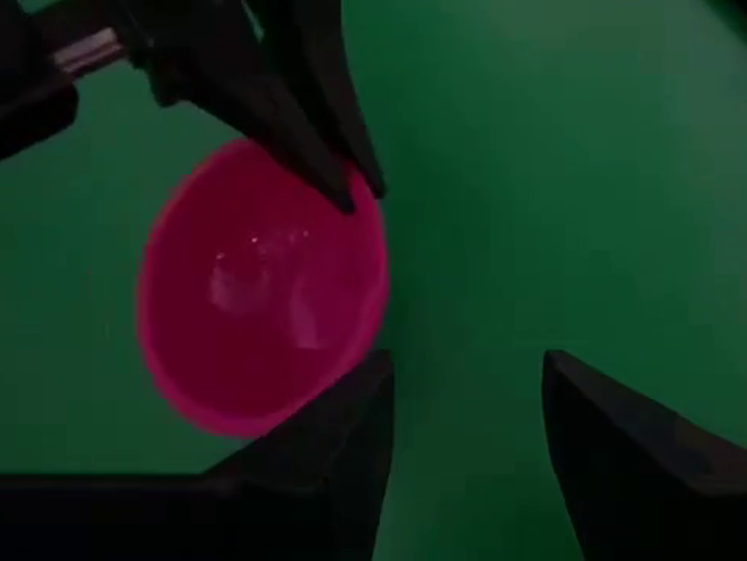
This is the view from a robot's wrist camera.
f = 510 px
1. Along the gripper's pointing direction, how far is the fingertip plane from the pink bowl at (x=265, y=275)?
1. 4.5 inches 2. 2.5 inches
1
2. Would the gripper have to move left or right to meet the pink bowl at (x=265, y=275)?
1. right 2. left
2
